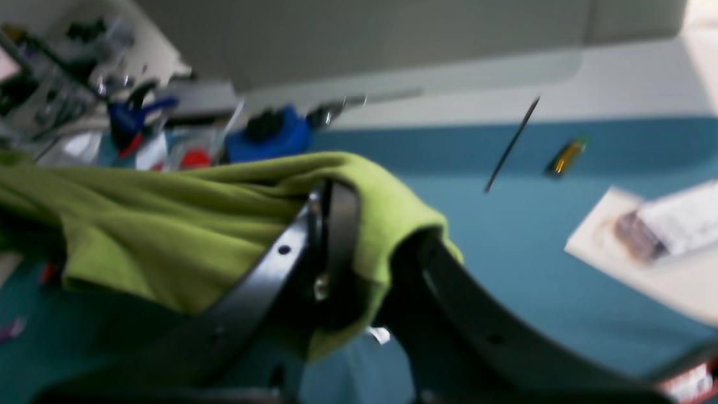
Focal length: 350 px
Of the spot at 277,91 and the spot at 682,292, the one nearer the lens is the spot at 682,292.
In camera coordinates, the spot at 410,177 has a depth of 0.437 metres.
Judging by eye, the spot at 106,308 is 0.492 metres from the camera.
Behind the spot at 437,171, at a greater camera distance, sits the spot at 474,27, by 0.066 metres.
